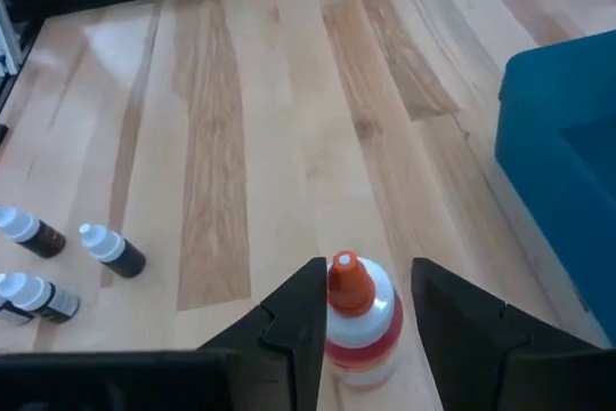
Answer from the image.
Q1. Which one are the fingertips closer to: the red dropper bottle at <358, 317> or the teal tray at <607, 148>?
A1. red dropper bottle

